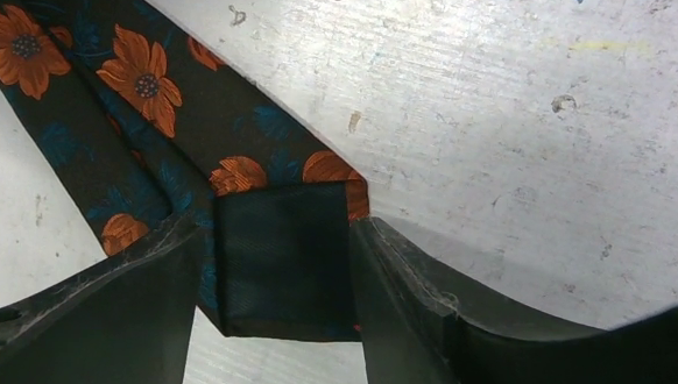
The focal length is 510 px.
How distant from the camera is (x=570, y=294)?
0.533 feet

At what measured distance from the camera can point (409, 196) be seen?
170 mm

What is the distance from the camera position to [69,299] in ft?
0.254

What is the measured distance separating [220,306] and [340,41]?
0.105m

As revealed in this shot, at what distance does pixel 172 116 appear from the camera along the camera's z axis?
182 mm

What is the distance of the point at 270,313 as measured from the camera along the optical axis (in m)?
0.185

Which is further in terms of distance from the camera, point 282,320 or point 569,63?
point 282,320

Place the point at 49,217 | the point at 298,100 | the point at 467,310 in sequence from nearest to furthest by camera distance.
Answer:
the point at 467,310, the point at 298,100, the point at 49,217

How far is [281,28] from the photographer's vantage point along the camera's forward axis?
0.564 ft

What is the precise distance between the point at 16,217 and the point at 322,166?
14.7cm

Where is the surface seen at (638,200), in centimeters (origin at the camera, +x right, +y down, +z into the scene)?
(8.5, 0.2, 15.4)

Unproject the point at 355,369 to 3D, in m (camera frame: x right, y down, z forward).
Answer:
(0.005, 0.062, 0.183)

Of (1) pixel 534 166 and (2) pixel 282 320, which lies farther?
(2) pixel 282 320

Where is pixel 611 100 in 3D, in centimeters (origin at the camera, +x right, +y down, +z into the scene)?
(7.7, -2.6, 15.2)

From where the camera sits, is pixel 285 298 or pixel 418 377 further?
pixel 285 298

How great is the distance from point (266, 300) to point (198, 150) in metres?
0.060

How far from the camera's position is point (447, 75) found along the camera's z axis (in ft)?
0.529

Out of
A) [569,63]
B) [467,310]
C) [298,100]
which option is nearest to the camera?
[467,310]

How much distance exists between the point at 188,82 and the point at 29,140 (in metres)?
0.087

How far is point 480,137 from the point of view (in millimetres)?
162

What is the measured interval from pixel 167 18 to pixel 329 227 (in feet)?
0.318

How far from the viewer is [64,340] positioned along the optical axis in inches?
2.30

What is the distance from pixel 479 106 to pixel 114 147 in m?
0.132
